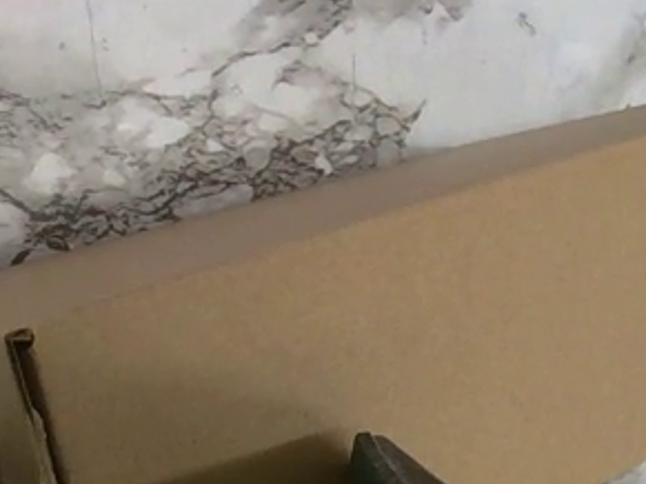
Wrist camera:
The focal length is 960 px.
Could you check if the box at (493,300) is closer to the camera than 83mm?
no

What depth does the camera see the point at (160,371) at? (in mm) Number only.
130

If I'm looking through this camera, how far away is the point at (347,263)? (in mm) Number only.
151

What's the 3D distance the point at (320,345) to the box at (493,300)? (in mm) Number only.
36

Could you tell me how far apart the point at (160,371) and the point at (165,311) really are? (in mm) Number only.
8

What distance separates the point at (78,385) from the point at (347,263)? (in mm) Number only.
48

